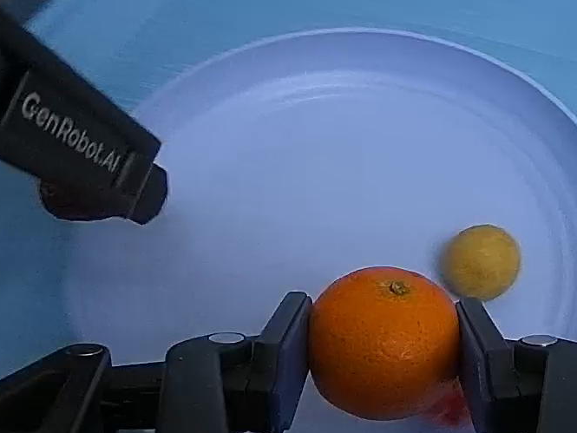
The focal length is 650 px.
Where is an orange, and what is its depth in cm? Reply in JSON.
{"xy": [382, 330], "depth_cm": 12.4}
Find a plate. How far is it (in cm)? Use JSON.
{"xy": [314, 158], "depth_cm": 26.0}
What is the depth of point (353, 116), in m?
0.273
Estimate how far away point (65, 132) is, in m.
0.101
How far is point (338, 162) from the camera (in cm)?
26.0
